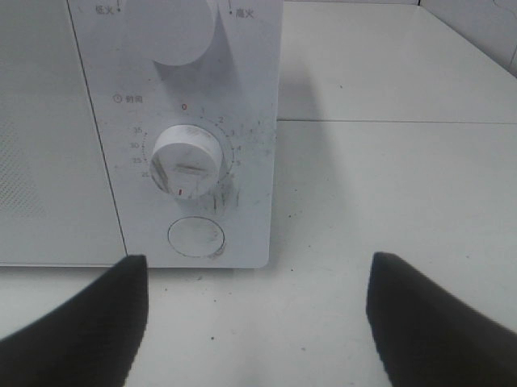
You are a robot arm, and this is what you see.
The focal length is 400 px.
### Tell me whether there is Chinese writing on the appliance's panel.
Yes, there is.

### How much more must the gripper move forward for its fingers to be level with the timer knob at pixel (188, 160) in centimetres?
9.5

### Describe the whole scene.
A light grey microwave with a control panel sits on a pale, lightly speckled surface. The panel has two protruding round knobs, one above the other, with a flat circular outline beneath them. Two dark, blurry gripper fingers reach in from the bottom corners.

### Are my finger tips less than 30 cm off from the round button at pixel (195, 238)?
Yep.

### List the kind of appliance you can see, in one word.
Microwave

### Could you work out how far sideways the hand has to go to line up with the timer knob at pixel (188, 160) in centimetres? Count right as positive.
-3.4

